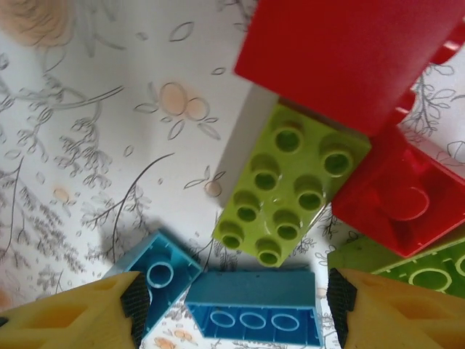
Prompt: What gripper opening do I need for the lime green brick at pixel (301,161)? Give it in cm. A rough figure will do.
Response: 3 cm.

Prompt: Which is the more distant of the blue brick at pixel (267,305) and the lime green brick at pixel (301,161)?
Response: The blue brick.

